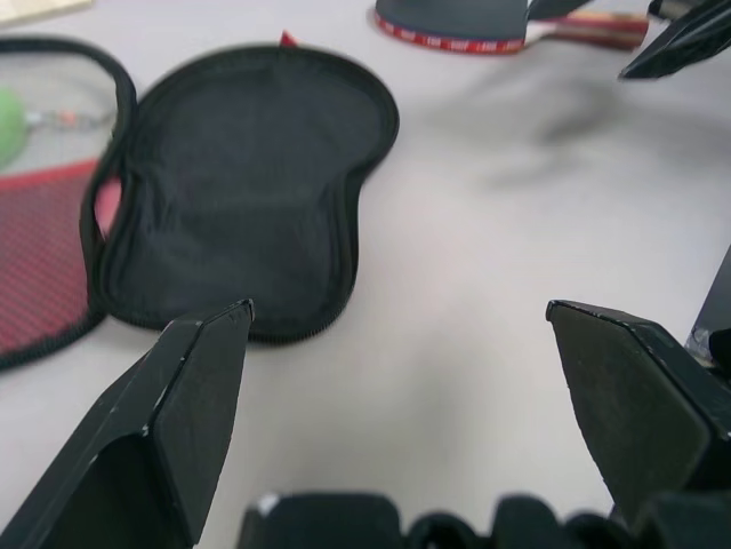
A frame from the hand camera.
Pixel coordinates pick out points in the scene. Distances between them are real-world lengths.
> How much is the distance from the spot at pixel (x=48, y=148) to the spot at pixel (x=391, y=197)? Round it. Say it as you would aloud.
eight inches
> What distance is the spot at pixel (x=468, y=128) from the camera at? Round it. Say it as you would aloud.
eleven inches
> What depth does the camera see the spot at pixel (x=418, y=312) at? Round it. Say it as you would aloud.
eight inches
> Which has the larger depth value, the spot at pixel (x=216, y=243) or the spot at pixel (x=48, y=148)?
the spot at pixel (x=48, y=148)
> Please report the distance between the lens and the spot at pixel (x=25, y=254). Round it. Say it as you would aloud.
eight inches
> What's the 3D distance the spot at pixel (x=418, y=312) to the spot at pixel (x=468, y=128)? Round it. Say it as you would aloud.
six inches
